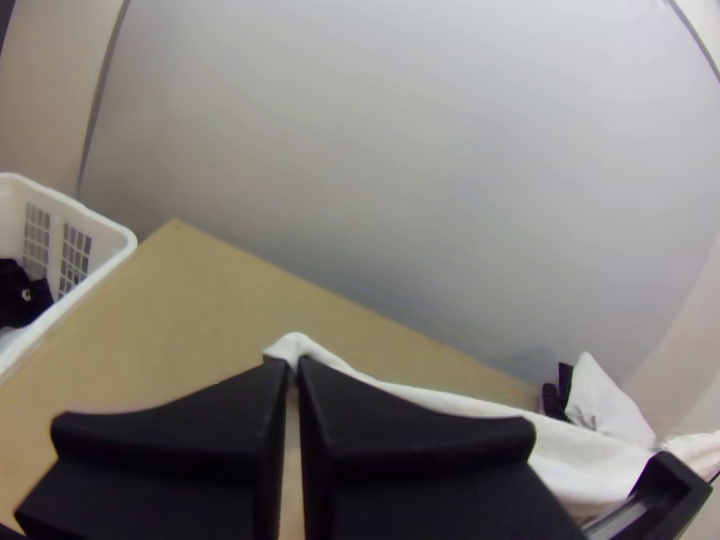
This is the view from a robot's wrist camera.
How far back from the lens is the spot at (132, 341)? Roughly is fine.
approximately 34 cm
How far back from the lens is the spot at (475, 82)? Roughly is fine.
approximately 60 cm
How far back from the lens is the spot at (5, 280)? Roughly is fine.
approximately 40 cm
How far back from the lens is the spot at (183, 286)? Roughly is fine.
approximately 47 cm
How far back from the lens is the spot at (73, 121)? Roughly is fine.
approximately 61 cm
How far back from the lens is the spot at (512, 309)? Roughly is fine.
approximately 83 cm
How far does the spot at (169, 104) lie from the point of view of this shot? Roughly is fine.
approximately 62 cm
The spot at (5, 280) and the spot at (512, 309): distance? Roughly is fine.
approximately 116 cm
